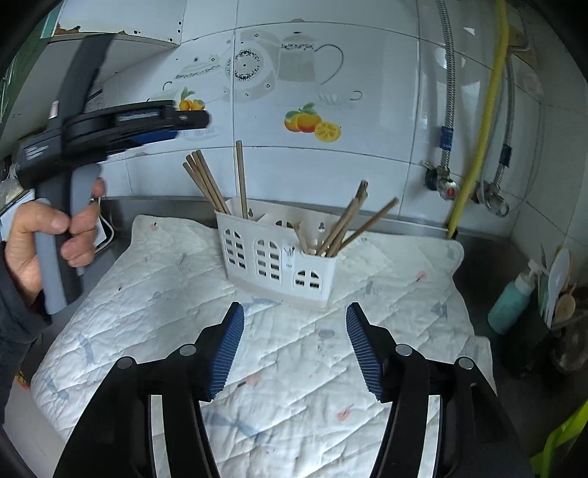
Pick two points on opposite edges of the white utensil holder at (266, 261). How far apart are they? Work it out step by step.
Actual span ≈ 15.3 cm
Opposite edges: (265, 297), (282, 205)
Span in the image = √((282 − 265)² + (297 − 205)²) = 94 px
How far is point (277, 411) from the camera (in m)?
0.217
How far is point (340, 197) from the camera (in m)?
0.413
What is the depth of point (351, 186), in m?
0.398
